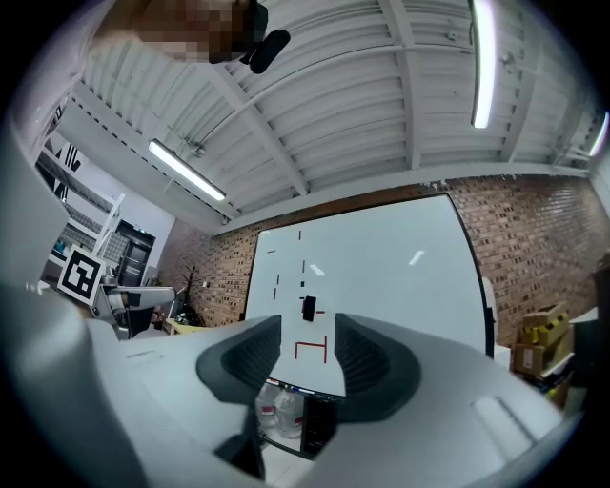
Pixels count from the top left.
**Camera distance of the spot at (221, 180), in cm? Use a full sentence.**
From the lens, the spot at (221, 180) is about 203.8 cm away.

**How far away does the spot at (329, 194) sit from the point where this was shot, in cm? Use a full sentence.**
Looking through the camera, the spot at (329, 194) is about 187.5 cm away.

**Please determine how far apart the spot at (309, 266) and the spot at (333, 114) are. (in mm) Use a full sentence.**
Between the spot at (309, 266) and the spot at (333, 114), the distance is 1558 mm.

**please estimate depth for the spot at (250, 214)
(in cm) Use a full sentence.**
From where the picture was taken, the spot at (250, 214) is about 251.8 cm away.

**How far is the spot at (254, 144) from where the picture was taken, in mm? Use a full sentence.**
In this image, the depth of the spot at (254, 144) is roughly 1529 mm.

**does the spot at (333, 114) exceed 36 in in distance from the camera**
Yes

